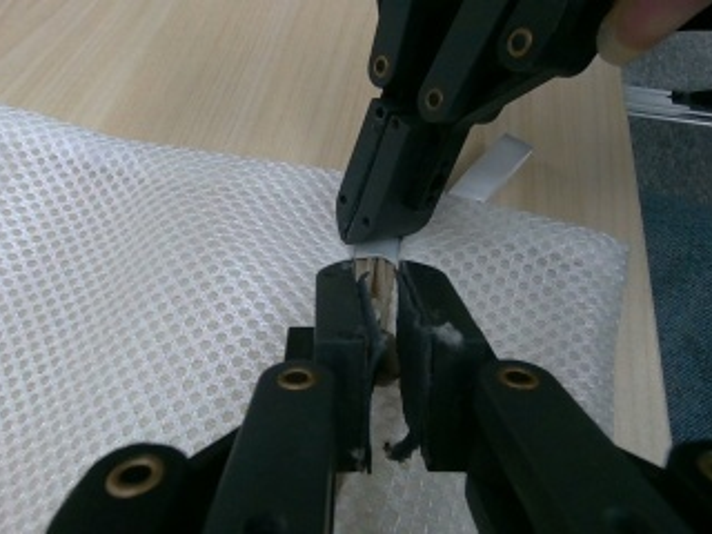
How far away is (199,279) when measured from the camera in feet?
0.457

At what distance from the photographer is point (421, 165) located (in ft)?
0.408

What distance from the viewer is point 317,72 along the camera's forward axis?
0.198 m

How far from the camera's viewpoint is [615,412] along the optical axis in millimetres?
128

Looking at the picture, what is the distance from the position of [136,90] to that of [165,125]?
0.025 meters

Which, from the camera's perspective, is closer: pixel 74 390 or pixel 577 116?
pixel 74 390

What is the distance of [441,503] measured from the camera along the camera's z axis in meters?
0.100

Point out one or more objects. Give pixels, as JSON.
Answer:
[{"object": "white mesh", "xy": [87, 277]}]

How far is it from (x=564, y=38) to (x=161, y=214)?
0.120 m

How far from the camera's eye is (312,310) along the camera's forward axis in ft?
0.432

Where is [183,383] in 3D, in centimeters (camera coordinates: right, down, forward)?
(-4.5, 3.0, 12.4)

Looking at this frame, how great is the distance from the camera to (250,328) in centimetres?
13.0

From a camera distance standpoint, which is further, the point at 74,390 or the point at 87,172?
the point at 87,172

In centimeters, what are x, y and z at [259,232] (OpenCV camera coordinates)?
(-2.9, -1.0, 14.5)

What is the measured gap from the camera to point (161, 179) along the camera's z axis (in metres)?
0.159

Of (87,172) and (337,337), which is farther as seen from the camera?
(87,172)

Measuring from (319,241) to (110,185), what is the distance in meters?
0.075

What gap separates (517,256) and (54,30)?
8.52 inches
